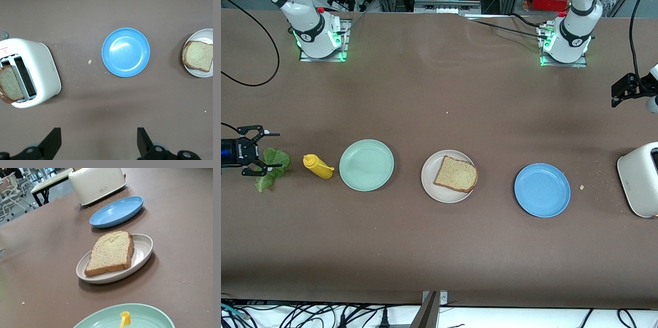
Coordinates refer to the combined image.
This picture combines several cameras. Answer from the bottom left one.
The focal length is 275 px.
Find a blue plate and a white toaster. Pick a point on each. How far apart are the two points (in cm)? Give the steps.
Blue plate: at (118, 211), depth ≈ 96.3 cm
White toaster: at (97, 179), depth ≈ 119.4 cm
Offset in the image plane ≈ 19.9 cm
Depth offset = 119.4 - 96.3 = 23.1 cm
Straight-line distance = √(offset in the image plane² + depth offset²) = √(19.9² + 23.1²) = 30.5 cm
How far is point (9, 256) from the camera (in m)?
1.15
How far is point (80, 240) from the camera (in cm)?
93.6
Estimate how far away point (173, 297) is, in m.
0.49
